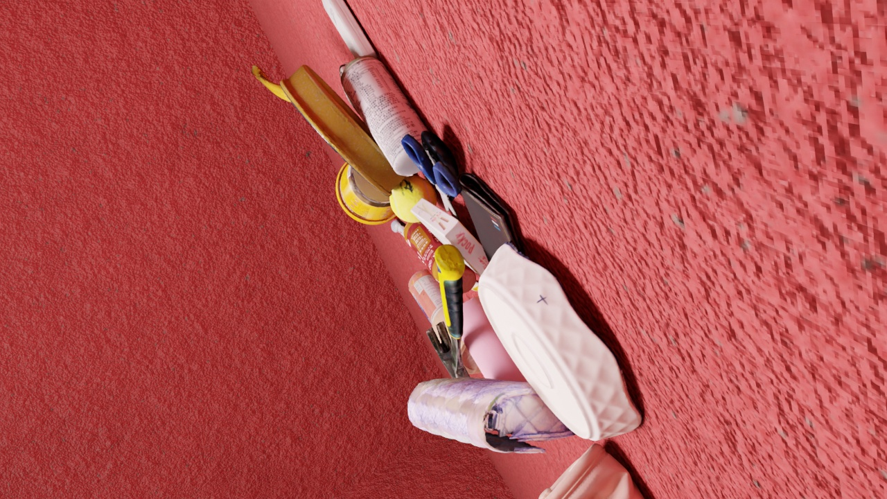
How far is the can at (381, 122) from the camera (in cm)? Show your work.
Edges: (350, 62), (420, 172)
True span ≈ 15.3 cm
Span in pixels = √((420 - 350)² + (172 - 62)²) = 130 px
Focal length ≈ 640 px
Distance = focal length × true span / span in pixels = 640 × 15.3 / 130 = 75.3 cm
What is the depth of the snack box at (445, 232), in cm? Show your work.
Edges: (419, 200), (485, 267)
True span ≈ 11.7 cm
Span in pixels = √((485 - 419)² + (267 - 200)²) = 94 px
Distance = focal length × true span / span in pixels = 640 × 11.7 / 94 = 79.7 cm
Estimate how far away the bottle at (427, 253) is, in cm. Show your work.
Edges: (403, 227), (472, 290)
True span ≈ 13.6 cm
Span in pixels = √((472 - 403)² + (290 - 227)²) = 93 px
Distance = focal length × true span / span in pixels = 640 × 13.6 / 93 = 93.6 cm
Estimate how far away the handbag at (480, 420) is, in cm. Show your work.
Edges: (408, 418), (571, 432)
True span ≈ 19.2 cm
Span in pixels = √((571 - 408)² + (432 - 418)²) = 164 px
Distance = focal length × true span / span in pixels = 640 × 19.2 / 164 = 74.9 cm
